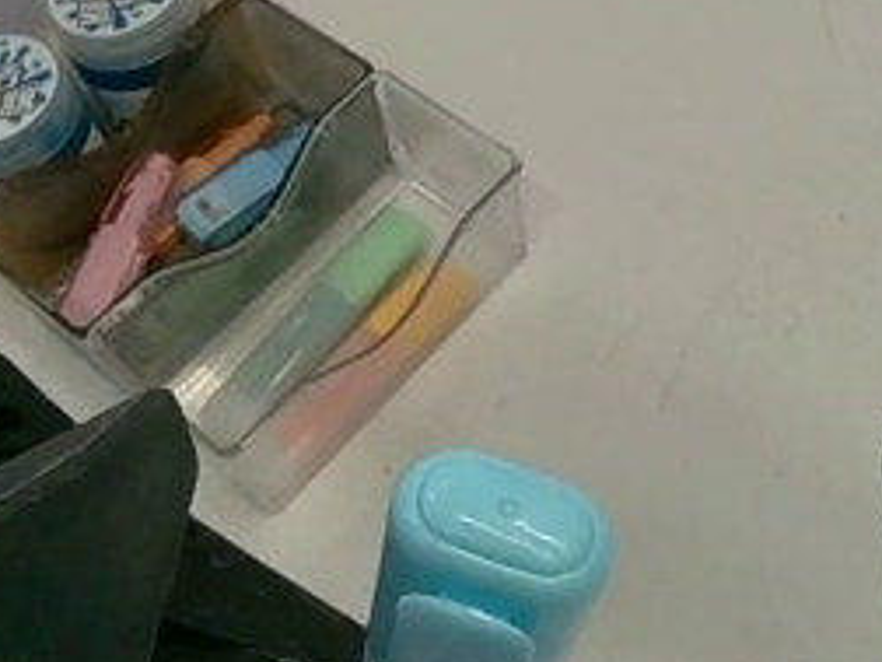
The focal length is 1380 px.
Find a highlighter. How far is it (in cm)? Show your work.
Pixel: (393, 243)
Endpoints: (213, 436), (412, 219)
Apparent span = √((412 - 213)² + (436 - 219)²) = 294 px
Physical span ≈ 12.2 cm
Depth = focal length · physical span / apparent span = 1380 · 12.2 / 294 = 57.3 cm
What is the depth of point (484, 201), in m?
0.528
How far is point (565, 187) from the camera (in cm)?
60.3
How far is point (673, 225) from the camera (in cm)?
58.9
